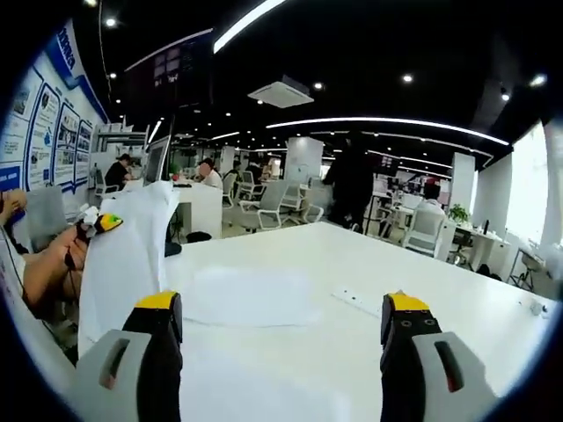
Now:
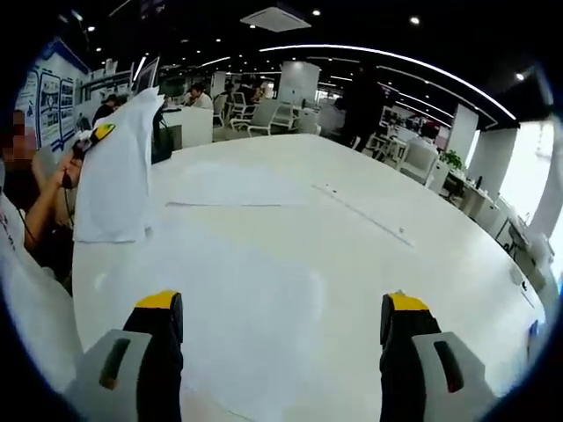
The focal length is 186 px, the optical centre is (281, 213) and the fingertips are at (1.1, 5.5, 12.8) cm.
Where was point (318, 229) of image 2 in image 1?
[335, 345]
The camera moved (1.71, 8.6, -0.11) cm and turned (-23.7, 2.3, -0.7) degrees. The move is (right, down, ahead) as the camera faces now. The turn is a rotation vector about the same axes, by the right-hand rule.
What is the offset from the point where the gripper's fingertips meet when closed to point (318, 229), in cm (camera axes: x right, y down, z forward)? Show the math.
Same point in image 1: (335, 345)
Lens distortion: too large to triangulate
Depth by eye ~ 33.1 cm
Right of the camera = (x - centre x) * depth / focal length = (318 - 281) * 33.1 / 186 = 6.6 cm
Down from the camera = (y - centre y) * depth / focal length = (229 - 213) * 33.1 / 186 = 2.8 cm
Offset = (right, down, depth) - fingertips = (6.6, 2.8, 33.1) - (1.1, 5.5, 12.8) = (5.5, -2.7, 20.3) cm
If I closed now, would that point be between the fingertips? no
